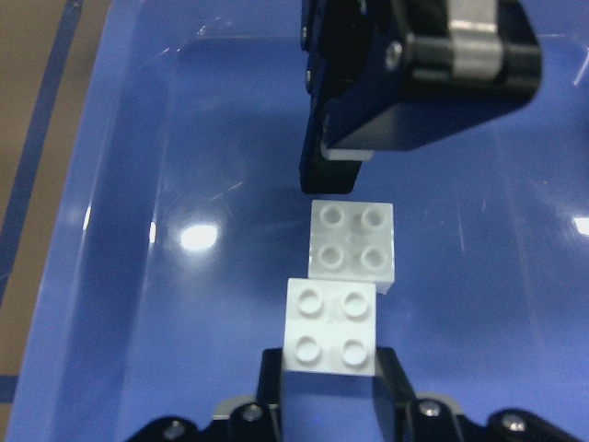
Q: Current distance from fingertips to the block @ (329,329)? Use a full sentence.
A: Measured at the fingertips, my distance to the block @ (329,329) is 2.2 cm.
